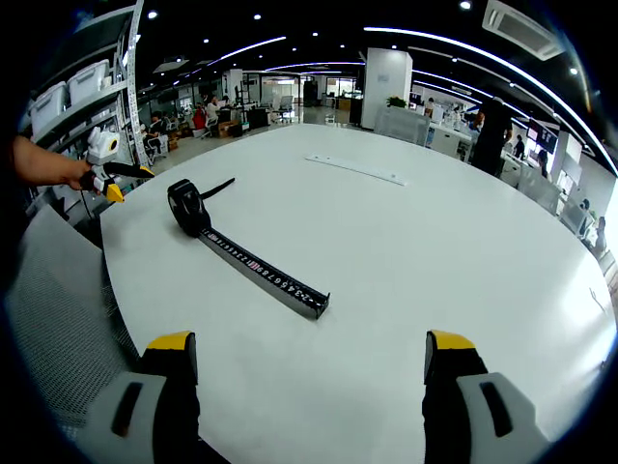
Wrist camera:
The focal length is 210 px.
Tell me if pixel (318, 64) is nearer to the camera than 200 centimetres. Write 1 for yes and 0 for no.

0

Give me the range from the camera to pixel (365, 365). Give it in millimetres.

It's about 164 millimetres away.

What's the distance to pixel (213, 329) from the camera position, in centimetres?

Depth: 18.8 centimetres.

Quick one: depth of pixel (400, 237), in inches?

It's 12.2 inches away.

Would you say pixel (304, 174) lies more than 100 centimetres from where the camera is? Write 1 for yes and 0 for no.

0

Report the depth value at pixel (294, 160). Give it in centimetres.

Somewhere near 56.4 centimetres.

